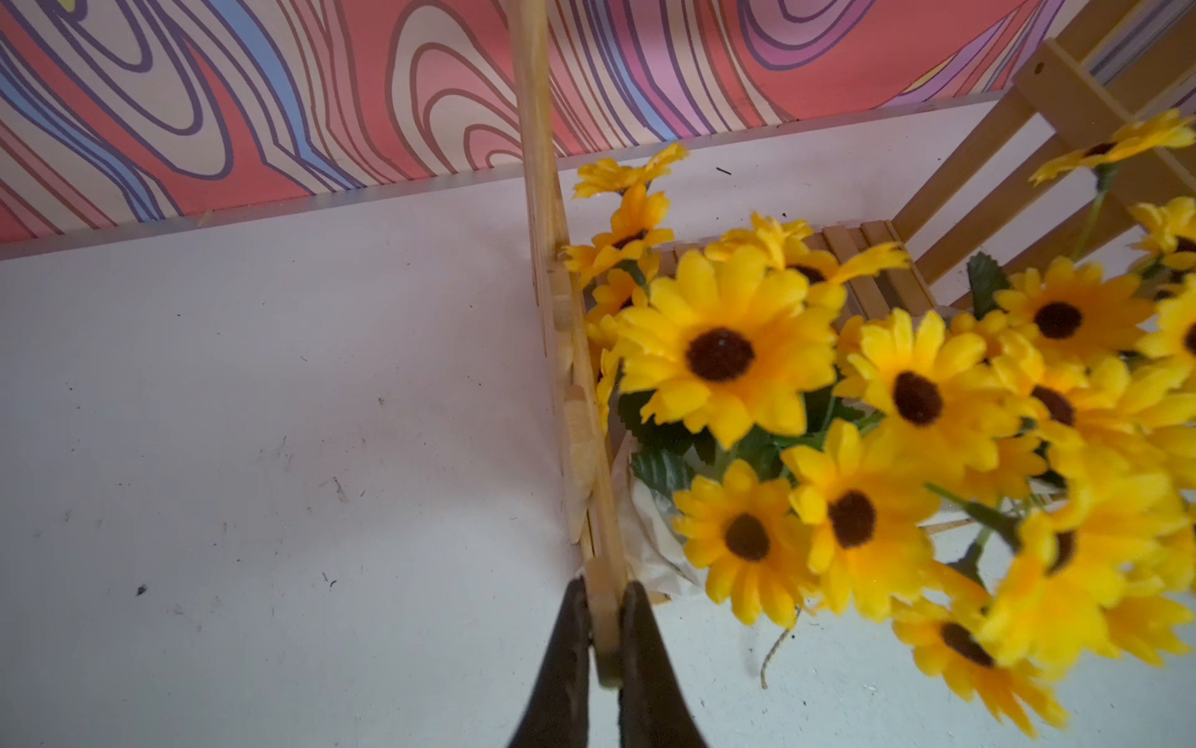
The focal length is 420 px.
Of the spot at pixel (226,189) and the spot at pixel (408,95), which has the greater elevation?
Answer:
The spot at pixel (408,95).
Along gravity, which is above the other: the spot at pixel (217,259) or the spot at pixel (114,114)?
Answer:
The spot at pixel (114,114).
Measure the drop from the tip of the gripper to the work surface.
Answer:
Approximately 152 mm.
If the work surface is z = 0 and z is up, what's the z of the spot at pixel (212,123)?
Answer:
Approximately 49 mm.
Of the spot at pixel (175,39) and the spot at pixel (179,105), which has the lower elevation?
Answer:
The spot at pixel (179,105).
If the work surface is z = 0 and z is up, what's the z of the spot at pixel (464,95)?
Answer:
Approximately 45 mm.
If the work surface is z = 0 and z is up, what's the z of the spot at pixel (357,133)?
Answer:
Approximately 28 mm.
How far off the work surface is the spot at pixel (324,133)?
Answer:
Approximately 32 mm.
